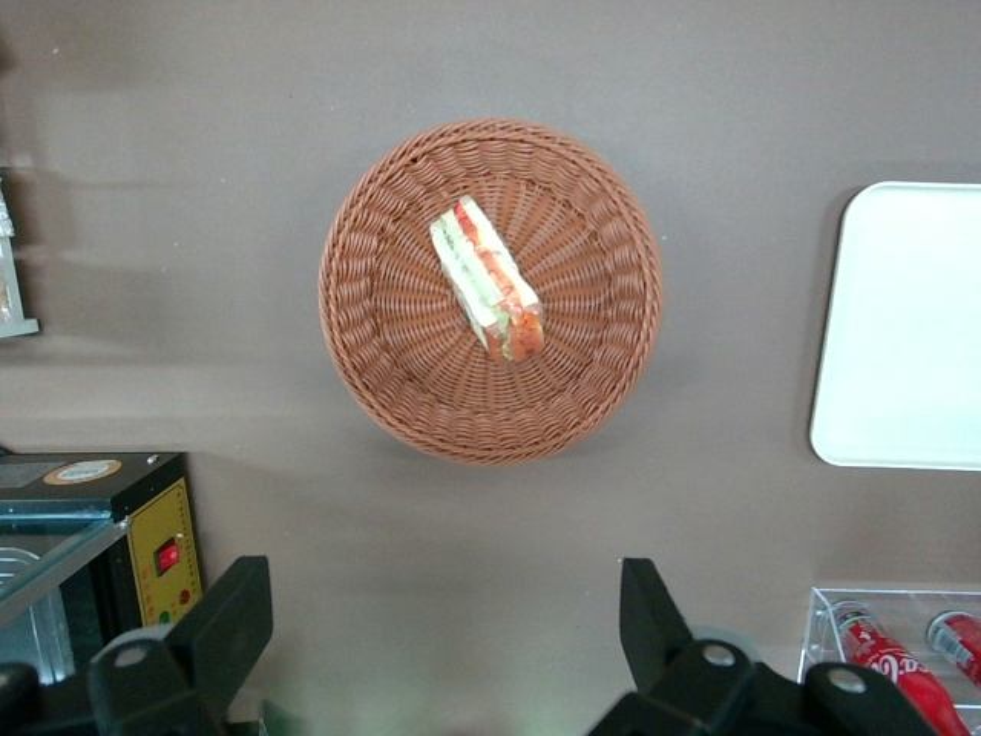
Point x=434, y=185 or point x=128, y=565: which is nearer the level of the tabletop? Point x=434, y=185
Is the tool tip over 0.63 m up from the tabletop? No
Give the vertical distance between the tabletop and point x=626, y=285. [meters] 0.034 m
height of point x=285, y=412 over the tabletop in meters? 0.000 m
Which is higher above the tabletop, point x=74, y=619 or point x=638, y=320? Point x=74, y=619
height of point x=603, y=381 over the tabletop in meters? 0.039 m
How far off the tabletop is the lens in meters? 0.564 m
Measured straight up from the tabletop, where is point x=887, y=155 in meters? 0.000 m
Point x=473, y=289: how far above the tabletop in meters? 0.103 m
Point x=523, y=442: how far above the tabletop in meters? 0.043 m
